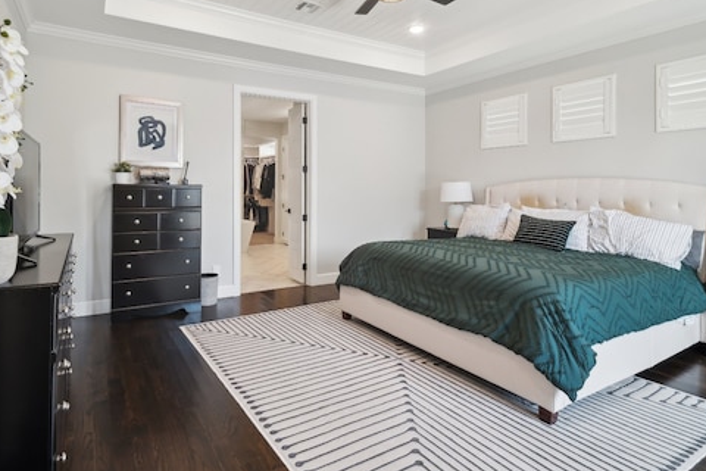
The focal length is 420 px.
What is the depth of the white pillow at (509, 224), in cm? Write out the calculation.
Opposite edges: (517, 208), (507, 240)
True span ≈ 33.7 cm
Span in pixels = √((517 - 507)² + (240 - 208)²) = 34 px
Distance from the camera = focal length × true span / span in pixels = 420 × 33.7 / 34 = 416.3 cm
